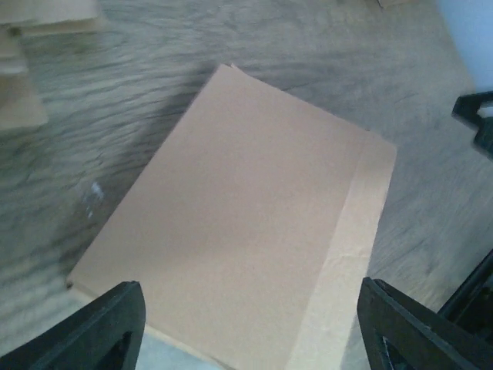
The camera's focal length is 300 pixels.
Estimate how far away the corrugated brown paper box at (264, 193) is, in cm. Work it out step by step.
True size: about 19.2 cm
Opposite edges: (189, 352), (307, 103)
Size in pixels = sqrt((307 - 189)^2 + (352 - 103)^2) = 276 px
Distance = focal length * true size / size in pixels = 300 * 19.2 / 276 = 20.9 cm
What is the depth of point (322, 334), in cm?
17.5
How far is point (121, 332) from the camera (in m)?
0.080
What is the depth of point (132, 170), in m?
0.226
